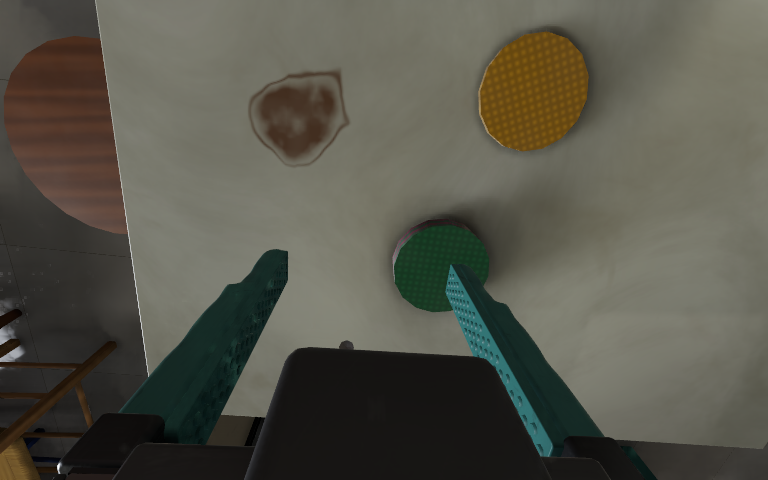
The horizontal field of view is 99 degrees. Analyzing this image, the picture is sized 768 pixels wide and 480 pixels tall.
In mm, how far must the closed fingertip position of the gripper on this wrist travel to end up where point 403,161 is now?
150

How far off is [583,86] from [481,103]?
0.08 metres

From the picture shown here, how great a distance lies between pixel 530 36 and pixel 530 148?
8.5 centimetres

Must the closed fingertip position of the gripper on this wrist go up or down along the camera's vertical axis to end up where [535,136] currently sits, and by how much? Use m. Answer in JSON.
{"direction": "up", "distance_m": 0.105}

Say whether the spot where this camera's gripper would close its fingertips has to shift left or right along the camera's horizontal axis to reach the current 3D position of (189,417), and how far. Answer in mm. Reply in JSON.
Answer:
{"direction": "left", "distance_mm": 36}

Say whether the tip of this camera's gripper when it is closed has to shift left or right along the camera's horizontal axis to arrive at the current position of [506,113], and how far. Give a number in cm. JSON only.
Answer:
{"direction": "right", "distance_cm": 10.9}

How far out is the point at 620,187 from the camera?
0.31m

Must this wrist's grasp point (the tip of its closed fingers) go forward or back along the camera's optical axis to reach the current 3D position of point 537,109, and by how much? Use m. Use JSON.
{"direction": "forward", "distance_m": 0.106}

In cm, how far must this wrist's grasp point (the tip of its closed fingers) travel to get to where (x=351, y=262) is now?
15.5

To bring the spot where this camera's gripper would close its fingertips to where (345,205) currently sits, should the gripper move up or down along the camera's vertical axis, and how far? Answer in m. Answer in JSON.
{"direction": "up", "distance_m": 0.048}

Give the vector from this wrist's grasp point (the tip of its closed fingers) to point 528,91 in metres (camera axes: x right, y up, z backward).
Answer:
(0.125, 0.137, -0.101)

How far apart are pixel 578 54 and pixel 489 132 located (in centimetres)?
8.7

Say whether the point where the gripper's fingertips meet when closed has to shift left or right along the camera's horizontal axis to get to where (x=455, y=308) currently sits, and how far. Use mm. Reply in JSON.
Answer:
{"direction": "right", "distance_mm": 40}

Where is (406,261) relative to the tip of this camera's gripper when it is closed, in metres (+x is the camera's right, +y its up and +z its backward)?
(0.028, -0.003, -0.133)

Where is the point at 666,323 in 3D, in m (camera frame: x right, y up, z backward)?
(0.311, -0.092, -0.363)

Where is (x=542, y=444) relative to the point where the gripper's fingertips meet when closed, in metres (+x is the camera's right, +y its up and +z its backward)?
(0.045, -0.032, 0.089)

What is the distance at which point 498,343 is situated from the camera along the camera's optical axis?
10.8cm

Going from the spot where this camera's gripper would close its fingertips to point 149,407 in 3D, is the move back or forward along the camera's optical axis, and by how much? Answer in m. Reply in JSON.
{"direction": "back", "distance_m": 0.096}

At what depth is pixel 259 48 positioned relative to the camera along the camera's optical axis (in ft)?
0.83

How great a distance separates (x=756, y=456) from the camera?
6.215 feet
